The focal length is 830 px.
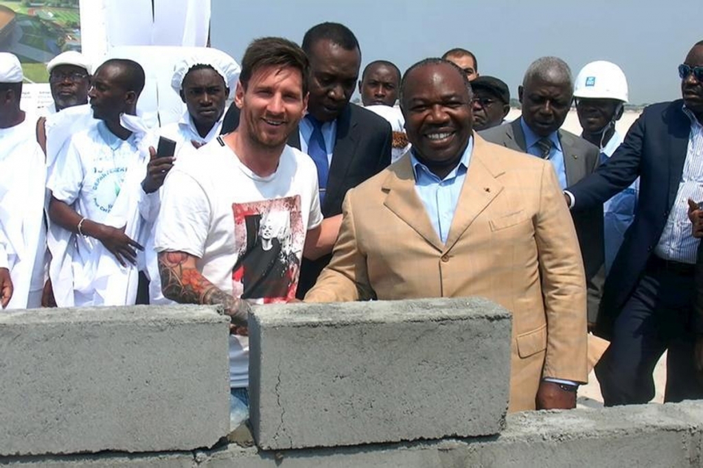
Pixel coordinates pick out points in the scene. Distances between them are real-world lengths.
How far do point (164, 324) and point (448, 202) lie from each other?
1.14 meters

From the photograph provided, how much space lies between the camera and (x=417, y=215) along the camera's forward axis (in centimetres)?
292

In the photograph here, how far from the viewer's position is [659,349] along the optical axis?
4.19 metres

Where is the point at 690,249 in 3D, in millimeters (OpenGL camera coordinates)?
(1638, -75, -4023)

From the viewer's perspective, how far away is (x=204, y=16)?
25.8ft

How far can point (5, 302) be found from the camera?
4.28 meters

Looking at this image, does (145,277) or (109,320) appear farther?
(145,277)

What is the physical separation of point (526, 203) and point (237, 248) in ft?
3.31

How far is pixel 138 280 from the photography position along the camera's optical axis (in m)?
4.71

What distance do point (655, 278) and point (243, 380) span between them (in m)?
2.28

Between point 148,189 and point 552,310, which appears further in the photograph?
point 148,189

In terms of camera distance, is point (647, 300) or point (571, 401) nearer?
point (571, 401)

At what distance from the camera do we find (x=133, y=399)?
7.79 ft

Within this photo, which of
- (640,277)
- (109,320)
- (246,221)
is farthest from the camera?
(640,277)

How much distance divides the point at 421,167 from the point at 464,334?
2.53ft

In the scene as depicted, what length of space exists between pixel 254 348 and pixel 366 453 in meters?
0.47

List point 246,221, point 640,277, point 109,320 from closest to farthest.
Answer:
point 109,320
point 246,221
point 640,277

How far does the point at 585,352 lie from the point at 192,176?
1.50 metres

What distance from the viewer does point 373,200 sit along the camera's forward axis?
3.04 m

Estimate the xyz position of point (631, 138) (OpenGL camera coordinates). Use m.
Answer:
(1.42, 0.48, -4.22)

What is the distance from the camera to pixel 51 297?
4.70 meters

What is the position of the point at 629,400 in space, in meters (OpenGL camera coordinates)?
(1.42, -0.85, -4.27)

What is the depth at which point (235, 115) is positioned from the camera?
4.20 m
